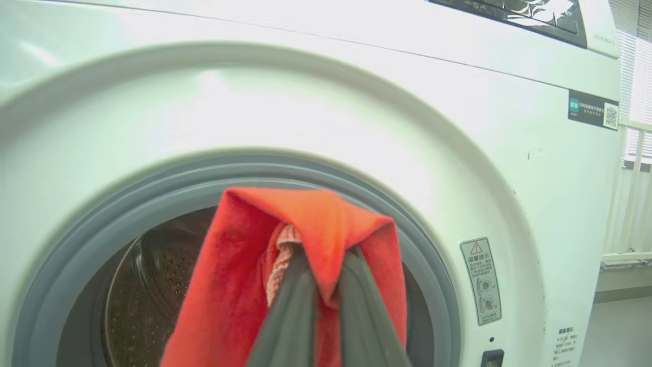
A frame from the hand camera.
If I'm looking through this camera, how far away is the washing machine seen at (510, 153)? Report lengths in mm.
I'd say 179 mm.
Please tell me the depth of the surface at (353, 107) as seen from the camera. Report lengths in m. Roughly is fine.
Its depth is about 0.17 m.
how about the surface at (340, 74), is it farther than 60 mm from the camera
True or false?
True
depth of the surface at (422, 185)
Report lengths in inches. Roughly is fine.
I'd say 7 in.
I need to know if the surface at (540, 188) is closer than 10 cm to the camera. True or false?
False
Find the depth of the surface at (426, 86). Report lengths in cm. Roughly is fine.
Close to 17 cm.
